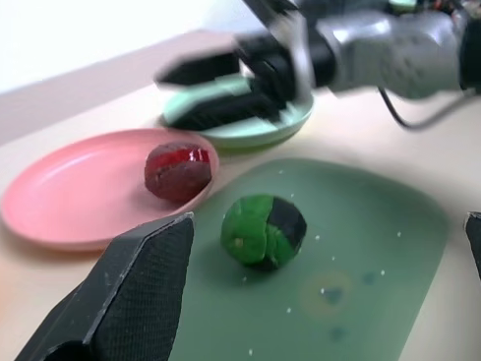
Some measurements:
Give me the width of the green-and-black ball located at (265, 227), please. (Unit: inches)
2.2 in.
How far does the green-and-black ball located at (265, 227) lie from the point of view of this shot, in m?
0.256 m.
